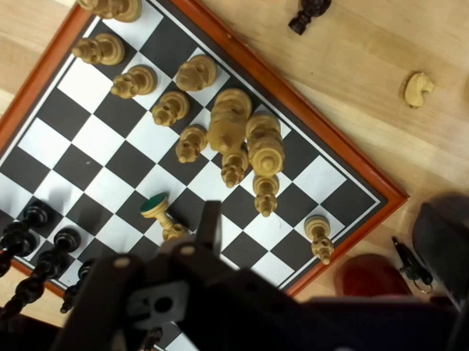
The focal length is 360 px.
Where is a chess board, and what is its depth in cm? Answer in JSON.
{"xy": [77, 154], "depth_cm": 36.9}
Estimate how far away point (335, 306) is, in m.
0.09
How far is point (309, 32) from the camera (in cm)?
34.1
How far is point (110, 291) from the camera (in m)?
0.09
